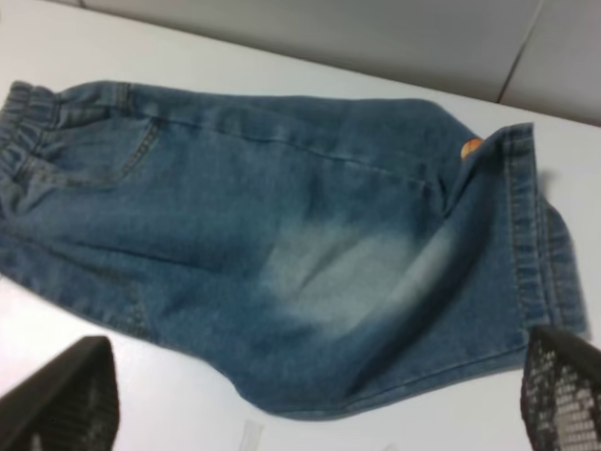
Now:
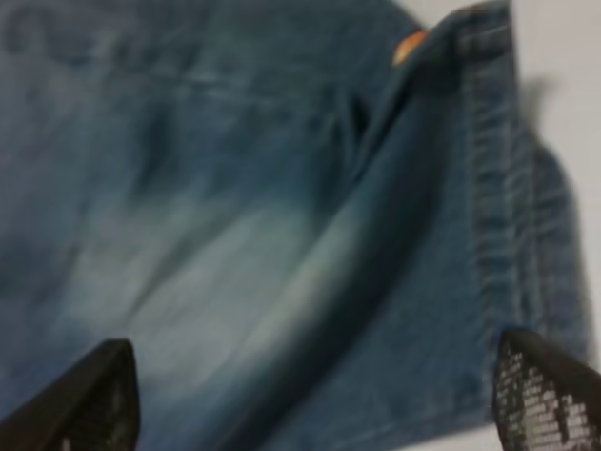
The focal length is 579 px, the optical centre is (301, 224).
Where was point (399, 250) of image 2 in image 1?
[469, 259]
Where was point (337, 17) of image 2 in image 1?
[425, 127]
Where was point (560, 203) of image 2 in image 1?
[563, 239]
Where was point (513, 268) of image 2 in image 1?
[538, 274]
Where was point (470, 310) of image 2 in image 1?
[513, 296]
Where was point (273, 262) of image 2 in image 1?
[390, 264]
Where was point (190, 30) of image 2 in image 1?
[335, 129]
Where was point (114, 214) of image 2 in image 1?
[288, 231]
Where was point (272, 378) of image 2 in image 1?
[393, 331]
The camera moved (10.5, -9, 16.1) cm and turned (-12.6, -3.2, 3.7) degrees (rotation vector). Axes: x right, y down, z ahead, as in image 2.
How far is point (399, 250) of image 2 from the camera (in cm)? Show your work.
In image 1: (469, 259)
Lens distortion: small
With the camera's turn undone = (469, 259) rotated by (12.6, 3.2, -3.7) degrees = (505, 118)
Parallax in y = 118 - 250 = -132 px
Pixels from centre = 118 - 224 = -106 px
Depth = (focal length · move down - pixels from centre · move ahead) / parallax = (579 · (-9) - (-106) · 16.1) / (-132) = (-5211 - (-1706.6)) / (-132) = -3504.4 / (-132) = 26.5 cm
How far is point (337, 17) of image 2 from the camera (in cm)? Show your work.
In image 1: (425, 127)
Lens distortion: small
With the camera's turn undone = (425, 127) rotated by (12.6, 3.2, -3.7) degrees = (457, -23)
Parallax in x = 457 - 337 = 120 px
Pixels from centre = 457 - 301 = 156 px
Depth = (focal length · move right - pixels from centre · move ahead) / parallax = (579 · 10.5 - 156 · 16.1) / 120 = (6079.5 - 2511.6) / 120 = 3567.9 / 120 = 29.7 cm
